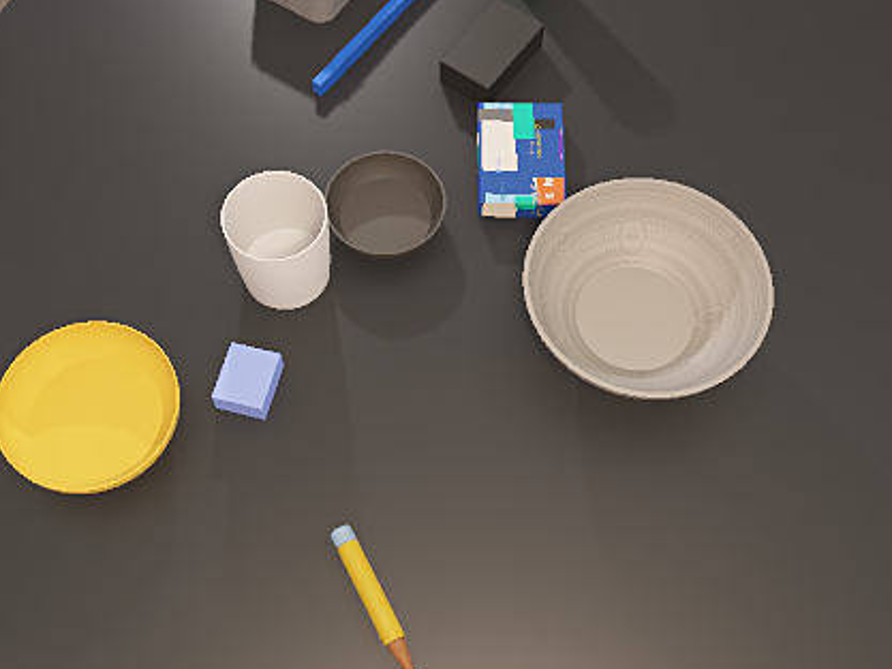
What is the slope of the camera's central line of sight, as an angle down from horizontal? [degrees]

Roughly 64°

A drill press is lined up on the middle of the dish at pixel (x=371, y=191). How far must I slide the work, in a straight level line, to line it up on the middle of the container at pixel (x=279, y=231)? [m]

Roughly 0.08 metres

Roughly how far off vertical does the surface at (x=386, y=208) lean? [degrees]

Roughly 90°

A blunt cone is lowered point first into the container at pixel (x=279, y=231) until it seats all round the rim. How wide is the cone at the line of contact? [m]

Roughly 0.07 metres

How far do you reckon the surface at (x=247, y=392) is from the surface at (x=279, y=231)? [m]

Roughly 0.13 metres

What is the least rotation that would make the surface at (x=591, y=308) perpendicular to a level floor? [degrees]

Roughly 90°

